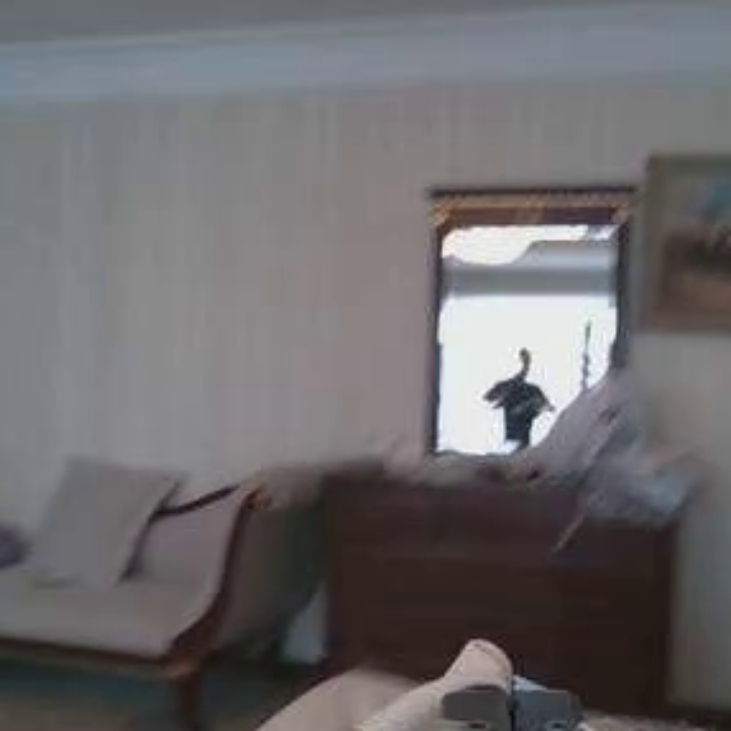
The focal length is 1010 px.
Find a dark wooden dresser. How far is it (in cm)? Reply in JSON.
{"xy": [433, 566], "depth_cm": 324.1}
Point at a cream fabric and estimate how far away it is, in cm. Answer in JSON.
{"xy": [93, 522], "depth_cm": 384.2}
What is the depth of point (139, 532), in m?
3.79
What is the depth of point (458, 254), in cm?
360.6
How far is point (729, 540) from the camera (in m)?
3.46
